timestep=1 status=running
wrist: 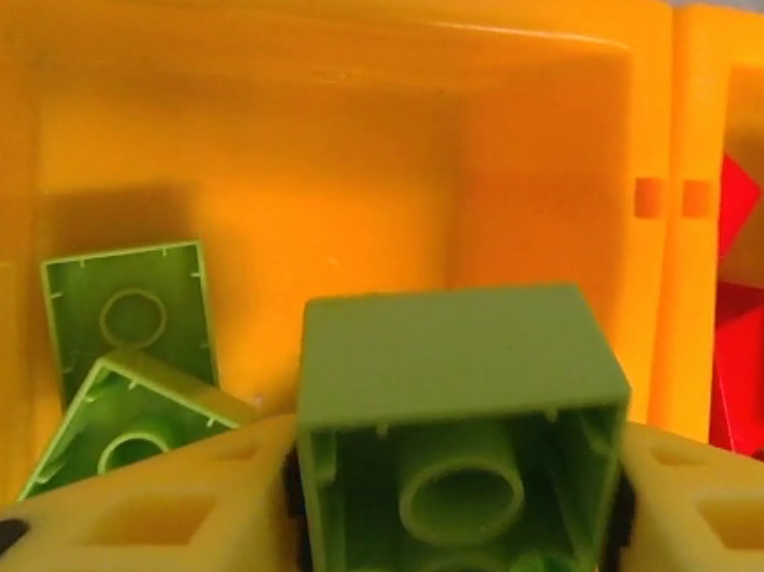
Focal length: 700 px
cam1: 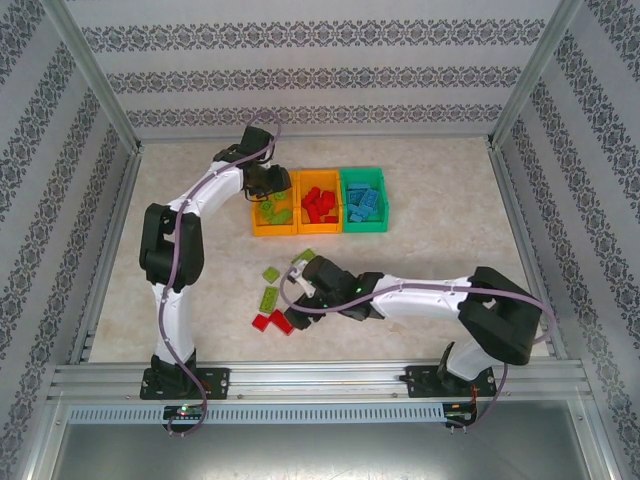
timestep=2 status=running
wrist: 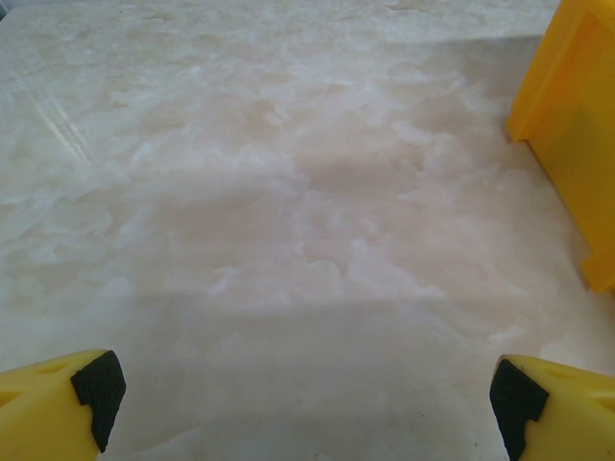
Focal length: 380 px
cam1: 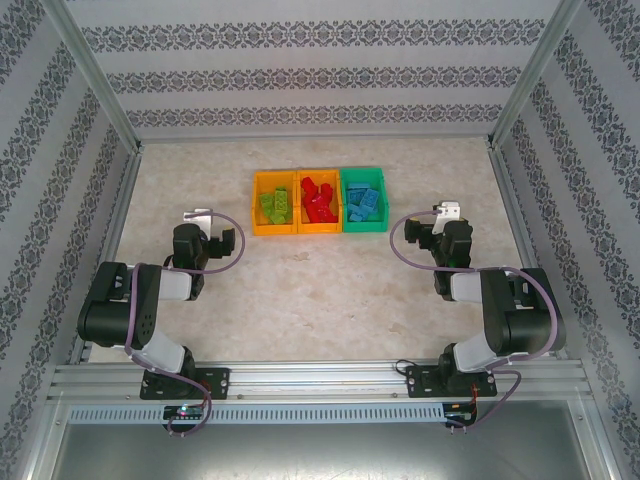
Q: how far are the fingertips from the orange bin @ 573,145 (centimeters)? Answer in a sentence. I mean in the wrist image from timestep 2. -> I'd put it at 16 cm.
